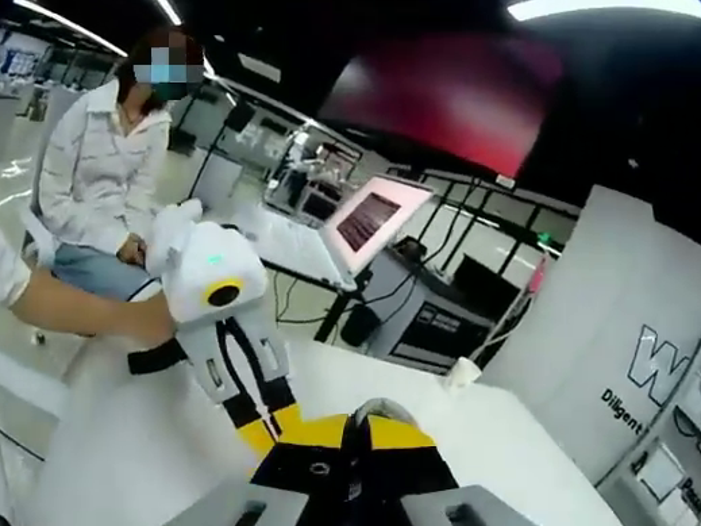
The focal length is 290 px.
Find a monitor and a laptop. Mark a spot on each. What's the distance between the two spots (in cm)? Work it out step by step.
Monitor: pixel (366, 222), depth ≈ 62.0 cm
Laptop: pixel (330, 253), depth ≈ 64.8 cm
Offset in the image plane ≈ 10.5 cm
Depth offset = 64.8 − 62.0 = 2.8 cm
Distance = √(offset in the image plane² + depth offset²) = √(10.5² + 2.8²) = 10.9 cm
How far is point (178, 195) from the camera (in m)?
2.996
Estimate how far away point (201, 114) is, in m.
4.513
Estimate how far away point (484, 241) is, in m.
4.005
